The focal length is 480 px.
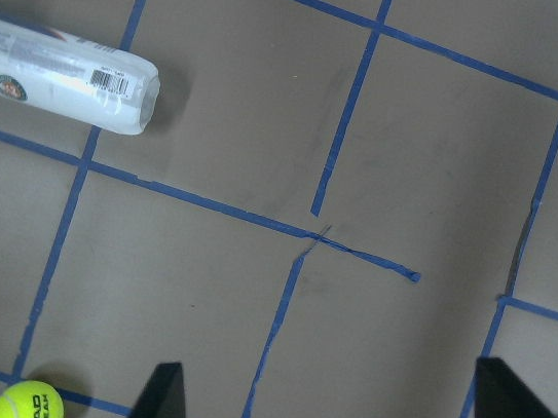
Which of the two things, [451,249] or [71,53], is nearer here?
[71,53]

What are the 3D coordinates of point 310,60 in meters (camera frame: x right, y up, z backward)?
(0.034, 0.159, -0.507)

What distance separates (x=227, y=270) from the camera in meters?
0.51

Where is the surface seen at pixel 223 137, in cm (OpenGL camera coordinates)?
(-5.9, 7.6, -50.5)

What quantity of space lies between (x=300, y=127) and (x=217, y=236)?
146mm

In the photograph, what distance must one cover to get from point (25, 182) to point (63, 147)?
0.05m

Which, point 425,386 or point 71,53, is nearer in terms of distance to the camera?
point 71,53

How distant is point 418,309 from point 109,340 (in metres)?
0.34

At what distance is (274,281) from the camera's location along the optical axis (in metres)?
0.52

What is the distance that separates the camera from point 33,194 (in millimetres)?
493

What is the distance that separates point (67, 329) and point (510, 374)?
1.560ft

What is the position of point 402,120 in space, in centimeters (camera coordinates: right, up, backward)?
(13.5, 9.7, -51.8)

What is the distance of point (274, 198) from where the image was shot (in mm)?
512

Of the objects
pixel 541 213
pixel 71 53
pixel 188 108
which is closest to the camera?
pixel 71 53

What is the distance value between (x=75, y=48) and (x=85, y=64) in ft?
0.06

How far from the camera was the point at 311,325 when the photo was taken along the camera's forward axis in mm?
523

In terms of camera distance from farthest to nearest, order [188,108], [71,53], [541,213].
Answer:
[541,213], [188,108], [71,53]

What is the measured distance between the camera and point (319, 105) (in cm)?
51.0

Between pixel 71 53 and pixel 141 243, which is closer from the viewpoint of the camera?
pixel 71 53

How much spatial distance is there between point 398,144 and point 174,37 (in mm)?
264

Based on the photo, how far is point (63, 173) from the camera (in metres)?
0.49

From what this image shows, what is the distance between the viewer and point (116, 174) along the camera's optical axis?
49.9 centimetres

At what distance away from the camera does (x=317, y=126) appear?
0.51 meters
